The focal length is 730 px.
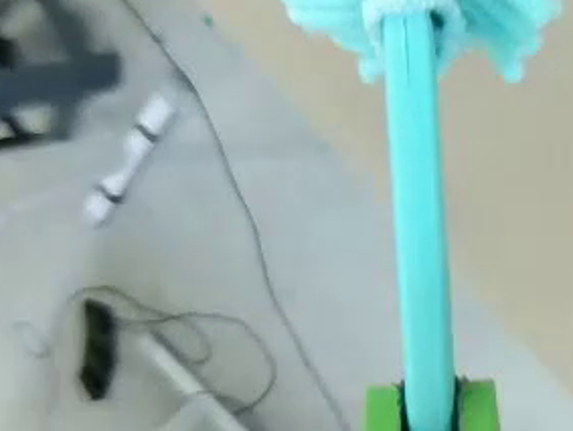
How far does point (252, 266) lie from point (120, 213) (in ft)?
1.323

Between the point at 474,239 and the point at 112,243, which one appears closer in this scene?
the point at 474,239

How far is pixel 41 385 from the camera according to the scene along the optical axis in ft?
7.701

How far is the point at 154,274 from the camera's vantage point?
74.99 inches

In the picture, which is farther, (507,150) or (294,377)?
(294,377)

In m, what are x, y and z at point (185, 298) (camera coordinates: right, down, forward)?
(-0.263, 0.212, 1.879)

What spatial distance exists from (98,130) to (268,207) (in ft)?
1.697

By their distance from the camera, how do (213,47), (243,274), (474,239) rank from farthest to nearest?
(243,274)
(213,47)
(474,239)

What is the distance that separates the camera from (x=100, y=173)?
6.189 feet

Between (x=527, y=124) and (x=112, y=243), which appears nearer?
(x=527, y=124)

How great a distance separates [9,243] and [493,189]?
1964mm

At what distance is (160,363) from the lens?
1.954 meters

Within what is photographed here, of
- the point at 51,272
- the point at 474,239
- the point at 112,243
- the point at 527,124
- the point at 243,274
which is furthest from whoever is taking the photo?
the point at 51,272

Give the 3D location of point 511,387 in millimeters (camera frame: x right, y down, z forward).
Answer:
(482, 376, 1515)

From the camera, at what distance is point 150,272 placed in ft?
6.267

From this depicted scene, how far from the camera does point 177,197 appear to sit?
1783 mm

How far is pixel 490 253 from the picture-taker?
0.503 m

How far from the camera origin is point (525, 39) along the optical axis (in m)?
0.139

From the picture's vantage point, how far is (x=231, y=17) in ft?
1.769

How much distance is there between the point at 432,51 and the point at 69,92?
1634 mm

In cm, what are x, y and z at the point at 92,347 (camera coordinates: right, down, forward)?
(-58.0, 38.4, 210.9)

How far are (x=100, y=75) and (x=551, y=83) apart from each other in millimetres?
1450

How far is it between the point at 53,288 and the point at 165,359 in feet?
1.475
